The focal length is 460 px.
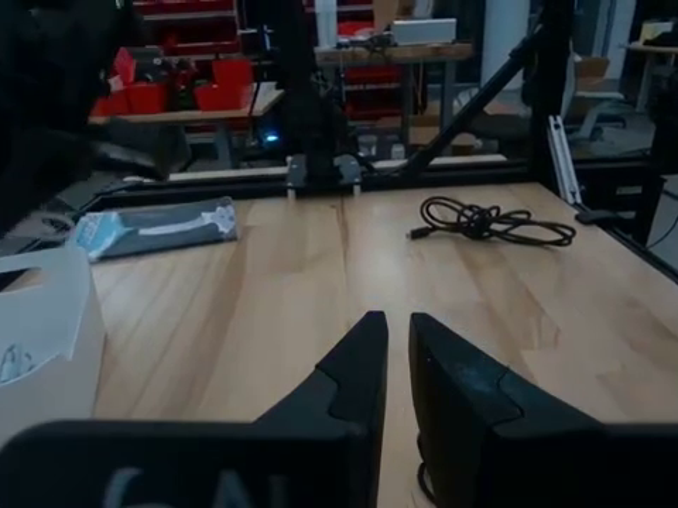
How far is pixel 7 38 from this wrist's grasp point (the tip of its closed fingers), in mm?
305

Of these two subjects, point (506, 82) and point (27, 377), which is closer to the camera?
point (27, 377)

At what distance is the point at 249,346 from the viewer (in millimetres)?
414

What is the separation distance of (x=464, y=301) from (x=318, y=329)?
14.9cm

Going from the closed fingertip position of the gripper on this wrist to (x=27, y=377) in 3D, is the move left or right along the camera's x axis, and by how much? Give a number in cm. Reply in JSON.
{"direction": "left", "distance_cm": 20.5}

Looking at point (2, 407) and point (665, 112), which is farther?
point (665, 112)

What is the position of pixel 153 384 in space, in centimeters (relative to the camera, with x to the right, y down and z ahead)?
(-14.9, 10.6, 37.5)

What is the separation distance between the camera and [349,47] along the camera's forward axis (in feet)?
7.077

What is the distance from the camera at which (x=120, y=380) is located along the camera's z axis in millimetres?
383

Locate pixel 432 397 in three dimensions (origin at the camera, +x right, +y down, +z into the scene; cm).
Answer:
(1.8, 2.7, 8.4)

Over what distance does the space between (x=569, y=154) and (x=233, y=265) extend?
0.531 m

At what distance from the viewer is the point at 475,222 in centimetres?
58.9

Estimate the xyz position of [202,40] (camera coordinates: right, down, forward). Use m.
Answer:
(-1.033, -1.629, 3.534)

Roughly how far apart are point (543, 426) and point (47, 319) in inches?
18.46

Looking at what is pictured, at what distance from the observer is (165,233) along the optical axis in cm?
62.8

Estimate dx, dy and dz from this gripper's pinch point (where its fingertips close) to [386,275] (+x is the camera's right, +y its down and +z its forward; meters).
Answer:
(0.038, 0.005, 0.406)

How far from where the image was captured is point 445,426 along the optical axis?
0.078 meters

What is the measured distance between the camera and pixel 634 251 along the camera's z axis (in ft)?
1.724

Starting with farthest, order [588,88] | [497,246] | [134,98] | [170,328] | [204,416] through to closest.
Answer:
1. [588,88]
2. [134,98]
3. [497,246]
4. [170,328]
5. [204,416]

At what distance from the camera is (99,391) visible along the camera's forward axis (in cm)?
37.0

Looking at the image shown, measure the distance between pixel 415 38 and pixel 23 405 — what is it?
225.2 centimetres

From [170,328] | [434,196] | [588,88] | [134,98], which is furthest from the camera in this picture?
[588,88]

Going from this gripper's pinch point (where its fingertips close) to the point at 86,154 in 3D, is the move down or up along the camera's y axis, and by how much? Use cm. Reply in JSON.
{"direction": "up", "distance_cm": 8.9}

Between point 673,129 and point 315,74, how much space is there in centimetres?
60.0

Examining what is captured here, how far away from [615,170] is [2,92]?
80.6cm

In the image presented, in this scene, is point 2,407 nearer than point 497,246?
Yes

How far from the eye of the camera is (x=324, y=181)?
2.478ft
